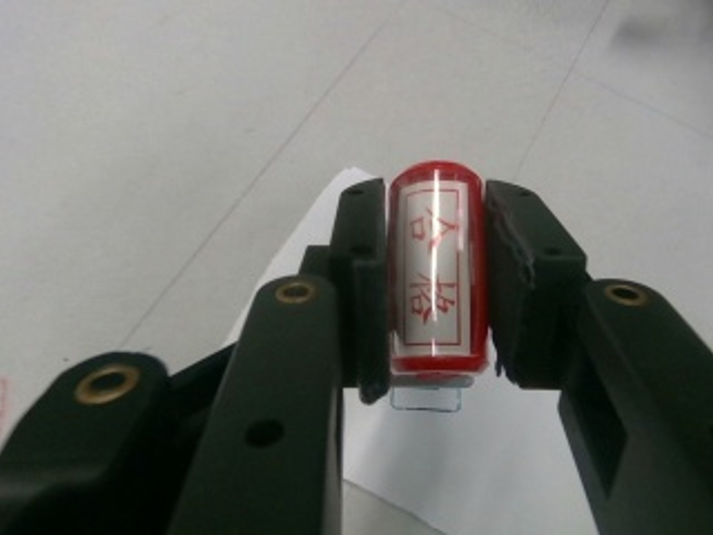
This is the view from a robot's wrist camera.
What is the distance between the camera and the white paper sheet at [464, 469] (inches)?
6.1 inches.
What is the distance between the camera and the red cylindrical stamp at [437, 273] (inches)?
4.0 inches.
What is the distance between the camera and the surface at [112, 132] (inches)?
8.1 inches.
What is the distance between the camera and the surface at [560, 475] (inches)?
6.1 inches.
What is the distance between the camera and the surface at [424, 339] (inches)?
3.9 inches.
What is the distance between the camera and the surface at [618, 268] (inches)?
7.3 inches.
